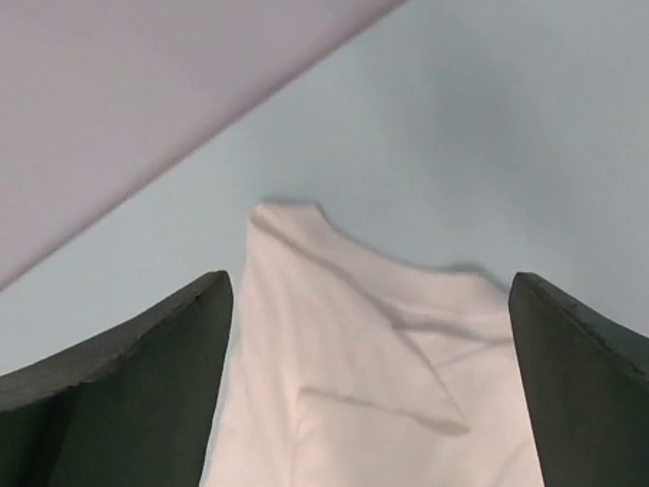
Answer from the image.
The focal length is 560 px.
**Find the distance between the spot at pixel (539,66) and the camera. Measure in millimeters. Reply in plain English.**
The spot at pixel (539,66) is at a depth of 304 mm.

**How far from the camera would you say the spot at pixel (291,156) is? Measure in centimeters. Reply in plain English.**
The z-distance from the camera to the spot at pixel (291,156) is 35.9 cm.

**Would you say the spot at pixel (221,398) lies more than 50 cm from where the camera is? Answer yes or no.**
no

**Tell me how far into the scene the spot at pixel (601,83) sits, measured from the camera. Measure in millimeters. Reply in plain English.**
Relative to the camera, the spot at pixel (601,83) sits at a depth of 291 mm.

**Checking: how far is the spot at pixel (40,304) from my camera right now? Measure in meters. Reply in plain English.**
The spot at pixel (40,304) is at a depth of 0.431 m.

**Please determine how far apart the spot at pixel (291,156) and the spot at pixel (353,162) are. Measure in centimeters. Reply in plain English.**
The distance separating the spot at pixel (291,156) and the spot at pixel (353,162) is roughly 4.2 cm.

